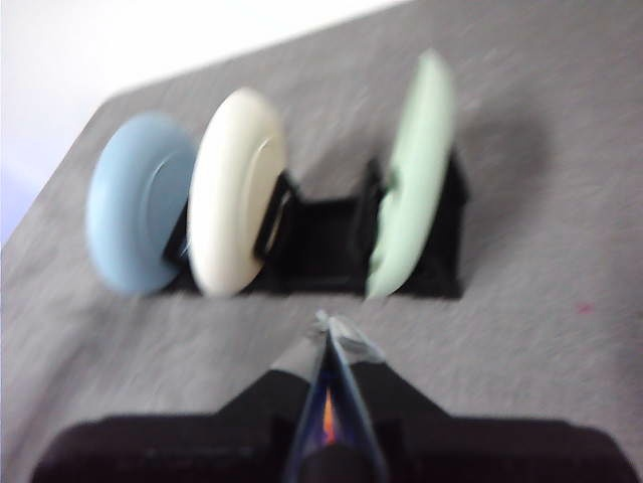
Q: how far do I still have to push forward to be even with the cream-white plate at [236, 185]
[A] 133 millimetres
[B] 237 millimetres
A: [B]
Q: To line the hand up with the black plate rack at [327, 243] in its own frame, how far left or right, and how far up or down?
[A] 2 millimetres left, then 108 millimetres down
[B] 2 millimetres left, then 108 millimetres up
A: [A]
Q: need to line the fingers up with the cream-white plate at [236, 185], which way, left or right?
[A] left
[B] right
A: [A]
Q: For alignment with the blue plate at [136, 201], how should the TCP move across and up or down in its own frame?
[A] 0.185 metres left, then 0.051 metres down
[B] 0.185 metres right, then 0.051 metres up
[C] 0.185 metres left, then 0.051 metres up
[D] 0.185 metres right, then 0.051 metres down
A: [A]
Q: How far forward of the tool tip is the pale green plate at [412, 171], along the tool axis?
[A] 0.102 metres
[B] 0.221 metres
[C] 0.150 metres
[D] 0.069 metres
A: [C]
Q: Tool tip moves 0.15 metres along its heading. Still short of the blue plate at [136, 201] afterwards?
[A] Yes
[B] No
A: [A]
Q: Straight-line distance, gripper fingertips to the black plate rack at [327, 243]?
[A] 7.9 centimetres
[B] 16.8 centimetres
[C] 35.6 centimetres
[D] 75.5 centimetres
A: [C]
